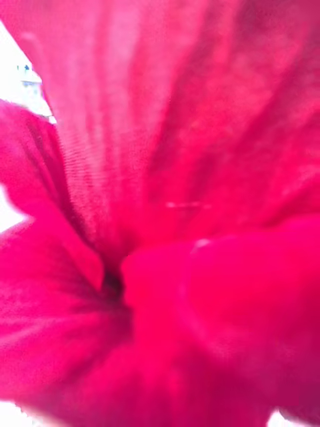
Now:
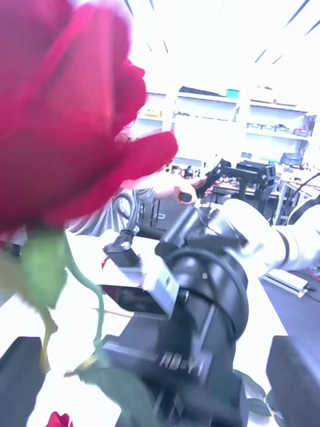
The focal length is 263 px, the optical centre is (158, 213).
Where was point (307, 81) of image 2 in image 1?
out of view
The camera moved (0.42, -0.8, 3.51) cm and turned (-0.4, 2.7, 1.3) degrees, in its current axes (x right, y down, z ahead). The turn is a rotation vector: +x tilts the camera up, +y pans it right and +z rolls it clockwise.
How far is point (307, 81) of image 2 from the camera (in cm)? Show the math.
Match in image 1: out of view, so can't triangulate
Estimated depth ≈ 440.2 cm
